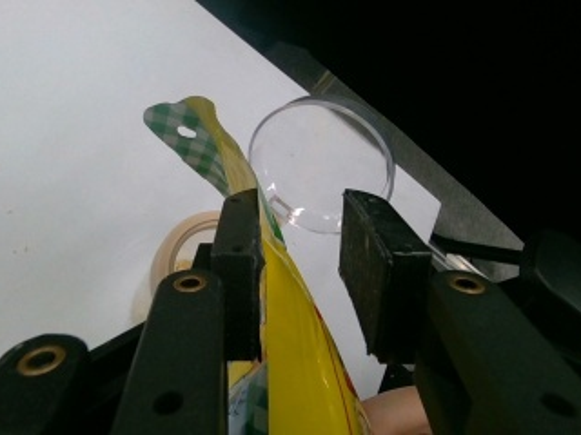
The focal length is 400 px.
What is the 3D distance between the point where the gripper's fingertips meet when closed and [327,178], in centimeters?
11.6

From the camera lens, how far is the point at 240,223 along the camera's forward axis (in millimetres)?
91

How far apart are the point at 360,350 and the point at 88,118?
1.006 ft

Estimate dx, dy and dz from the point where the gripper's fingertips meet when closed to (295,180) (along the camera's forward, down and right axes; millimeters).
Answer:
(117, -24, 0)

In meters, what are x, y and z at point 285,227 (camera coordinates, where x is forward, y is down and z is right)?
(0.367, 0.009, -0.005)

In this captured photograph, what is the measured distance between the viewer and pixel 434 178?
4.798 feet

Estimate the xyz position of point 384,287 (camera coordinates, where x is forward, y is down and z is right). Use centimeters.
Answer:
(8.1, 1.4, 1.9)

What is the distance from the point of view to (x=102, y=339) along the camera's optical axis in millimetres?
256

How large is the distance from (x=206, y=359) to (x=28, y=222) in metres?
0.270

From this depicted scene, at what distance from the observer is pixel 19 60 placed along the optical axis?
1.013 ft

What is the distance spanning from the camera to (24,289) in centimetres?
24.6

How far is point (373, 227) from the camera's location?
92mm

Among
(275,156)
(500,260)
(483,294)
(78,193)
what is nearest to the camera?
(483,294)

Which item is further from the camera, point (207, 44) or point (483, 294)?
point (207, 44)

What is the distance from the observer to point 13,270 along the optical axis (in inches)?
9.73

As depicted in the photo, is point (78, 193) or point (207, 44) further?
point (207, 44)

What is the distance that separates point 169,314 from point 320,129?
15.7 cm

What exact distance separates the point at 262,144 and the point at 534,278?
290 mm

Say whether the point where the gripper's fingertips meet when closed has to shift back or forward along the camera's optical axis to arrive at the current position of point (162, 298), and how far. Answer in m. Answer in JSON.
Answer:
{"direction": "back", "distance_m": 0.043}

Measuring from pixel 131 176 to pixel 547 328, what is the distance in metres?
0.397

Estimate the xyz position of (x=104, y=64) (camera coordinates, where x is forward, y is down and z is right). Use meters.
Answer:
(0.347, -0.140, -0.170)

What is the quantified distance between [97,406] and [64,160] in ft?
0.933

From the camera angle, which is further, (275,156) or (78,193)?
(78,193)

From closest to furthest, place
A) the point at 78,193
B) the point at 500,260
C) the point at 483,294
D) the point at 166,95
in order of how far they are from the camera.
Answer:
1. the point at 483,294
2. the point at 78,193
3. the point at 166,95
4. the point at 500,260

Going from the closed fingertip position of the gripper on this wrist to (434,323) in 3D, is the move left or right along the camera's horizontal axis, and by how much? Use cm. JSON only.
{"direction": "right", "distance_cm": 2.4}

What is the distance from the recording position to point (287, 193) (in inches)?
9.15

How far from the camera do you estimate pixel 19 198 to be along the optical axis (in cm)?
26.7
